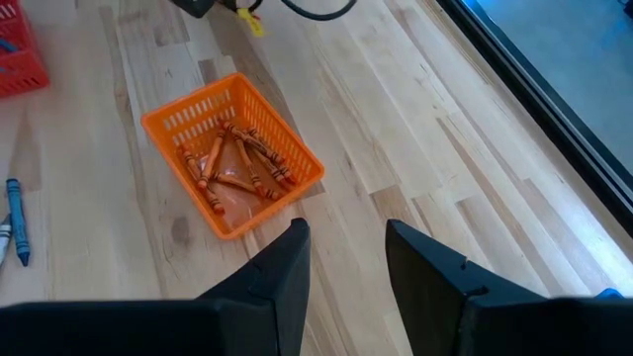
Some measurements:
Do I correct left or right to get aligned with the blue crayon at pixel (18, 226)? Answer: Horizontally, the blue crayon at pixel (18, 226) is offset from the gripper to the left.
Do I correct left or right to get aligned with the orange basket at pixel (185, 123)? Answer: Horizontally, the orange basket at pixel (185, 123) is offset from the gripper to the left.
please estimate depth for the blue crayon at pixel (18, 226) Answer: From the lens, the blue crayon at pixel (18, 226) is about 29.2cm away.
How far must I push the gripper forward so the fingertips line up with the orange basket at pixel (185, 123)? Answer: The remaining forward travel before the fingers are even with the orange basket at pixel (185, 123) is 24.0cm.
